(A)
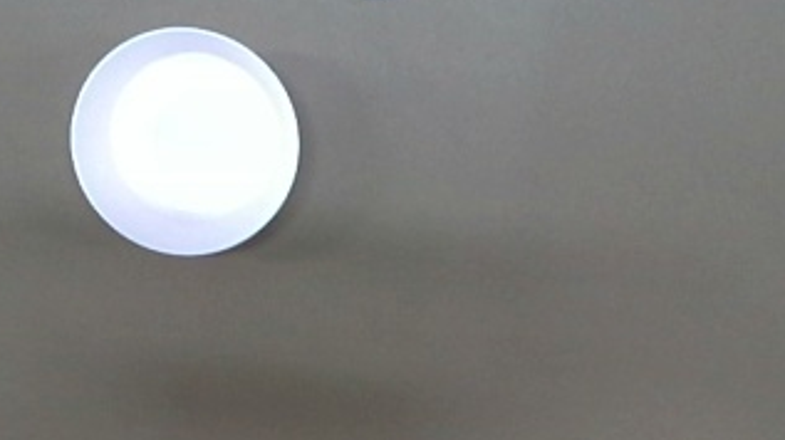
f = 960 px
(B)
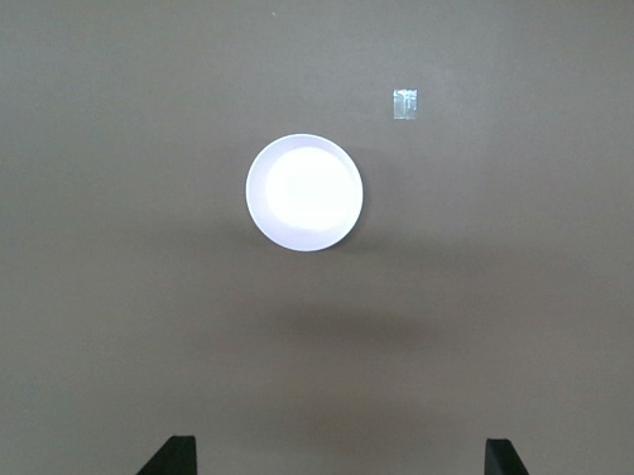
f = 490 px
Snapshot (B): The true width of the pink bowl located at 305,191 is 125 millimeters.
